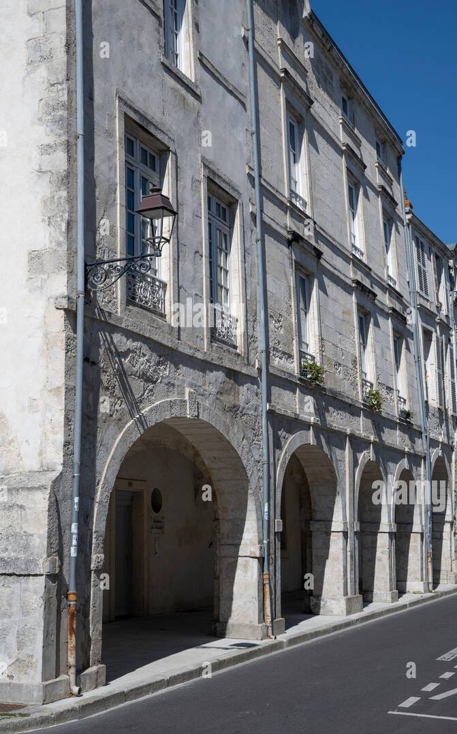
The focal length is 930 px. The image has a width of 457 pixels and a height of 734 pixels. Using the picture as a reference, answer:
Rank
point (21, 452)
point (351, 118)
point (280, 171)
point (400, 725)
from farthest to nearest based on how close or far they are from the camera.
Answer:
point (351, 118)
point (280, 171)
point (21, 452)
point (400, 725)

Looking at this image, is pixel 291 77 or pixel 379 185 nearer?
pixel 291 77

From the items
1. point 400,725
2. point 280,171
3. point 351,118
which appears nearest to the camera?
point 400,725

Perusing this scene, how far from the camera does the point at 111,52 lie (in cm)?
974

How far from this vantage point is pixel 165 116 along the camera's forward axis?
10966mm

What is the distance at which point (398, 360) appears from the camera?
864 inches

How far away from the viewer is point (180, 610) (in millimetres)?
16294

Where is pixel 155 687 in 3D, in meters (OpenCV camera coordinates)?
(-0.70, 3.08, 8.93)

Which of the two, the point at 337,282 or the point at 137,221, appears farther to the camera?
the point at 337,282

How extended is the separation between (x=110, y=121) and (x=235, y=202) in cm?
365

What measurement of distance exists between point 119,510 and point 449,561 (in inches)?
506

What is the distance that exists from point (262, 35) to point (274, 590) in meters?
8.66

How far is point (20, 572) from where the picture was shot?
309 inches

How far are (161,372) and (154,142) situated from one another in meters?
2.73

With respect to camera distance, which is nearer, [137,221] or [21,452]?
[21,452]

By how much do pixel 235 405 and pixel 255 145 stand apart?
4.09 m

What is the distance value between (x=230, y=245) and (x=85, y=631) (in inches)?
249

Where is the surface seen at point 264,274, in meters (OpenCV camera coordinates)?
(0.53, -1.36, 13.55)

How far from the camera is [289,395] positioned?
14.4 m

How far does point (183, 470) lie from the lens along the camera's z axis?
16871 millimetres

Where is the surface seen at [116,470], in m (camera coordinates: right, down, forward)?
(-1.11, 1.02, 9.13)

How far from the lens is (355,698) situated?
837cm

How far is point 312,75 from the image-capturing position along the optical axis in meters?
17.2
